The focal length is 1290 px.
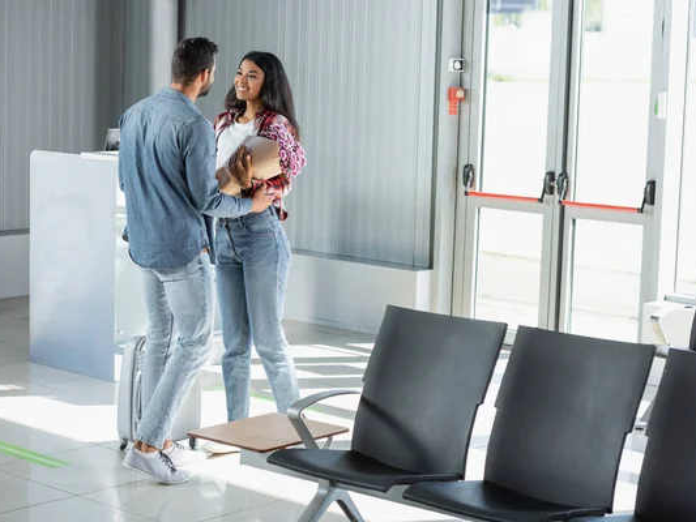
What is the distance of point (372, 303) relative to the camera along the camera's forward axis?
891 centimetres

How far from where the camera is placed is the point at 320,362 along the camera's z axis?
792cm

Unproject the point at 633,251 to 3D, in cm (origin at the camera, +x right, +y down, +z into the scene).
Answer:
(174, -6, 784)

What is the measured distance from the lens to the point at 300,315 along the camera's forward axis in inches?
367

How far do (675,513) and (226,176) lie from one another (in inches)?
93.6

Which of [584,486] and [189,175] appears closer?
[584,486]

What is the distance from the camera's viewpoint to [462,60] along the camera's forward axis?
853 cm

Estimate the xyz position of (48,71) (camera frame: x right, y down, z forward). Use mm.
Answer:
(-2388, -1517, 10275)

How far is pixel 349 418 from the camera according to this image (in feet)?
21.4

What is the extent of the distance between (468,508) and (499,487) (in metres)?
0.32

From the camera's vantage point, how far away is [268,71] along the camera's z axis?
5370 millimetres

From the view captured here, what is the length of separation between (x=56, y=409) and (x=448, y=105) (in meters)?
3.45

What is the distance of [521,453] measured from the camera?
4060mm

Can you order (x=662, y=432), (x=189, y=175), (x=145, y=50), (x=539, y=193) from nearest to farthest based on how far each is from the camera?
(x=662, y=432)
(x=189, y=175)
(x=539, y=193)
(x=145, y=50)

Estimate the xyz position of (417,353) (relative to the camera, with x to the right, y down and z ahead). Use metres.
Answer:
(0.24, 0.32, 4.41)

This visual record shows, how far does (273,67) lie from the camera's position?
537 cm

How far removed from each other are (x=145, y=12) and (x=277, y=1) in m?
1.20

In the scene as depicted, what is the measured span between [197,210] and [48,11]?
5.65 m

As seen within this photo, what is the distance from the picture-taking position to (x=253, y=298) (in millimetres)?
5397

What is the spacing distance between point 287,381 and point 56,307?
2.29 metres

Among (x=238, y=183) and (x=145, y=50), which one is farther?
(x=145, y=50)

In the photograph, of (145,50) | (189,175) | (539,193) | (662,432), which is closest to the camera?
(662,432)

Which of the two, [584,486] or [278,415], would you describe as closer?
[584,486]
